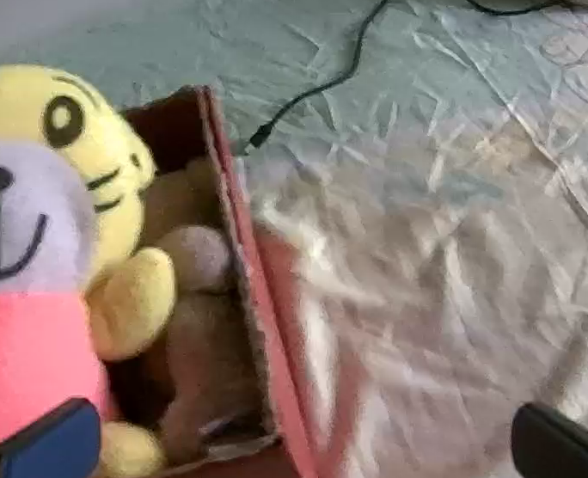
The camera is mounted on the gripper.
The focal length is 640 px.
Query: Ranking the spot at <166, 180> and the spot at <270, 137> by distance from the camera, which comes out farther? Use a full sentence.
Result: Of the two, the spot at <166, 180> and the spot at <270, 137>, the farther is the spot at <270, 137>.
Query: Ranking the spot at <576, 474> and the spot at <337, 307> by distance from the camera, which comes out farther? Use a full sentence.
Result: Of the two, the spot at <576, 474> and the spot at <337, 307>, the farther is the spot at <337, 307>.
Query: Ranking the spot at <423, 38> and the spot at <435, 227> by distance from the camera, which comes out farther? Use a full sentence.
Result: Of the two, the spot at <423, 38> and the spot at <435, 227>, the farther is the spot at <423, 38>.
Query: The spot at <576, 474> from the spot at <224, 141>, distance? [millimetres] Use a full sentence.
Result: The segment joining the spot at <576, 474> and the spot at <224, 141> has a length of 207 mm.
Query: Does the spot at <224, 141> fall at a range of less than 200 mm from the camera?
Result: No
